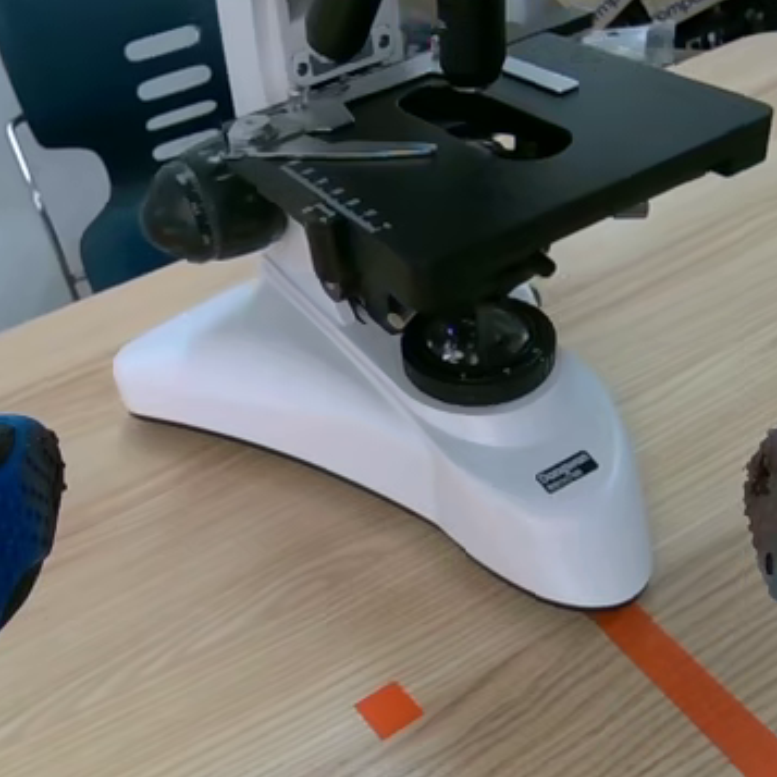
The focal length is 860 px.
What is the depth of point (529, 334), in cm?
35.1
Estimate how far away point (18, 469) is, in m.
0.10
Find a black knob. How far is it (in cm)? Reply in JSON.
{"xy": [203, 216], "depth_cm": 37.6}
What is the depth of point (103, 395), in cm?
51.3
